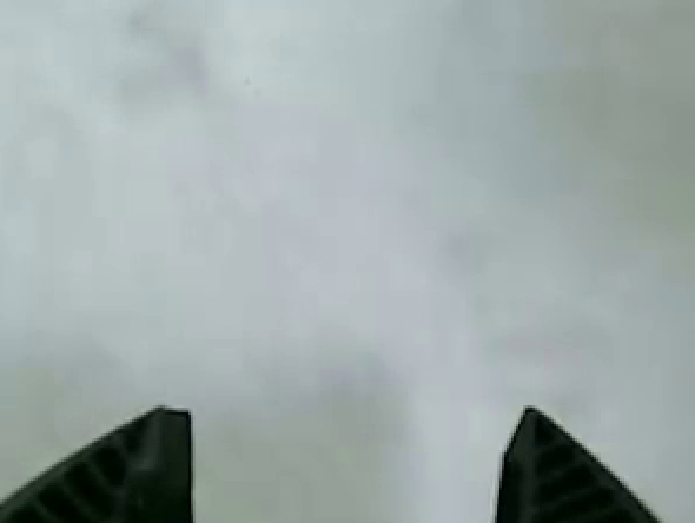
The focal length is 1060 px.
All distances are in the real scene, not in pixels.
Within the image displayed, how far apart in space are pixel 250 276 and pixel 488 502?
47 mm

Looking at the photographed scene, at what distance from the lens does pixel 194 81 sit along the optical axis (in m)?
0.17

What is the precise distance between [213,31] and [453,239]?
0.166 feet

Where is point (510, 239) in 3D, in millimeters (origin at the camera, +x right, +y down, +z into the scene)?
(24, -3, 158)

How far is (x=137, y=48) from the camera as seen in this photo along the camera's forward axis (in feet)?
0.56

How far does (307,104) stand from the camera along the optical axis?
0.541 ft

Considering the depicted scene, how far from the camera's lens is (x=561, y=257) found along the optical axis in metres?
0.16

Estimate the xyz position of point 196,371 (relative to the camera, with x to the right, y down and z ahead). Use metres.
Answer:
(-0.022, 0.016, 0.156)

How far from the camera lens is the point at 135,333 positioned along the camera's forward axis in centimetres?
15.8

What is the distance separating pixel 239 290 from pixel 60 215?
0.103ft

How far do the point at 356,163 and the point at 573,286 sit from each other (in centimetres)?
3.6

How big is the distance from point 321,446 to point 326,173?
0.135 feet

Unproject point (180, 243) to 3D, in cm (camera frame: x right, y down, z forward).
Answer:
(-2.6, -0.3, 16.1)

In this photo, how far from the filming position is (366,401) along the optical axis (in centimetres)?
15.4

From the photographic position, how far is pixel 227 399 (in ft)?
0.51

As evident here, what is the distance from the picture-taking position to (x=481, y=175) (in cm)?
16.1

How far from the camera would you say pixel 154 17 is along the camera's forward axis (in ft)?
0.56
